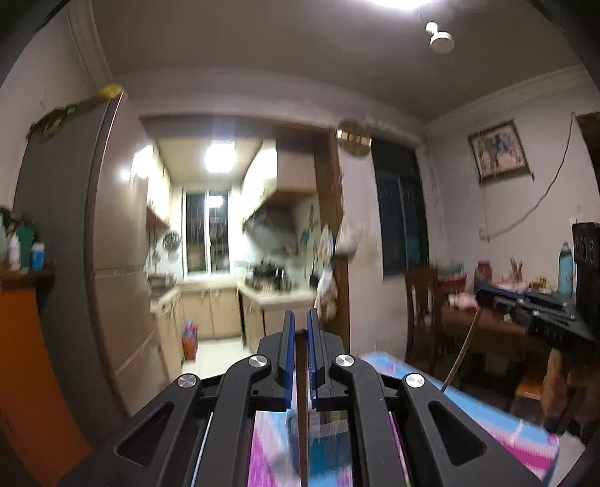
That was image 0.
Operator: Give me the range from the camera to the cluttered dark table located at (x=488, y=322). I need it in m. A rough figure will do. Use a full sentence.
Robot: The camera is separated from the cluttered dark table located at (x=488, y=322) by 0.8 m.
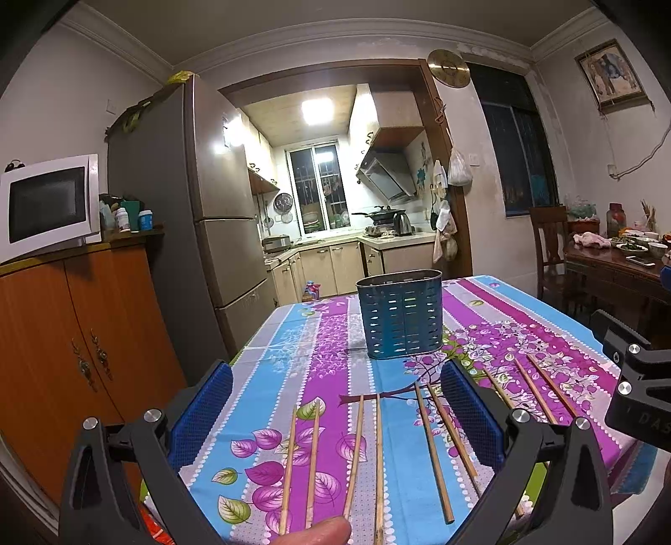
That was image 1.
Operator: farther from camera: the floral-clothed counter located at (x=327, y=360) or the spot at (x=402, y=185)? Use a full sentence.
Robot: For the floral-clothed counter located at (x=327, y=360) versus the spot at (x=402, y=185), the deeper object is the spot at (x=402, y=185).
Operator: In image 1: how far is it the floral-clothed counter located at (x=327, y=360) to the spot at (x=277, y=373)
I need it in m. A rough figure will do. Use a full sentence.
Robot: The 3D distance between the floral-clothed counter located at (x=327, y=360) and the spot at (x=277, y=373) comes to 0.1 m.
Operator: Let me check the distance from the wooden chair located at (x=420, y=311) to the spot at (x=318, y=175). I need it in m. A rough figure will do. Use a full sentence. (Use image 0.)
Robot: The segment joining the wooden chair located at (x=420, y=311) and the spot at (x=318, y=175) has a length of 1.5 m.
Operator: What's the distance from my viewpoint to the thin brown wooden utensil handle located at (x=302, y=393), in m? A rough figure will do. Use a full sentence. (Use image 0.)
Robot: The distance between the camera and the thin brown wooden utensil handle located at (x=302, y=393) comes out to 0.1 m.
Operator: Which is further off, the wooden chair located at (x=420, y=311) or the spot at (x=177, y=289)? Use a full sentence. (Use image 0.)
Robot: Comparing how far the wooden chair located at (x=420, y=311) and the spot at (x=177, y=289) are from the camera, the farther is the spot at (x=177, y=289).
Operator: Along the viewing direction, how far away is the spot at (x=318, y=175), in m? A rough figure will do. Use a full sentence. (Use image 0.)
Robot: The spot at (x=318, y=175) has a depth from the camera of 1.9 m.
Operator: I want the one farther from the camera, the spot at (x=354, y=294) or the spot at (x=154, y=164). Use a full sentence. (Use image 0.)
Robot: Measured from the camera, the farther of the spot at (x=354, y=294) and the spot at (x=154, y=164) is the spot at (x=154, y=164).
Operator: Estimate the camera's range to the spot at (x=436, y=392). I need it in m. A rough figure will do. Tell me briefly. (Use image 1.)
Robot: The depth at the spot at (x=436, y=392) is 0.3 m.
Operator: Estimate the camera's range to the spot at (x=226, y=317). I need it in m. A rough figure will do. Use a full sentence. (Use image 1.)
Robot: By my estimate, the spot at (x=226, y=317) is 1.0 m from the camera.
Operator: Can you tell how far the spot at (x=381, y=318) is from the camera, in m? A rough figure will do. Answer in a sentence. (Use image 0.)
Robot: The distance between the camera and the spot at (x=381, y=318) comes out to 1.8 m.
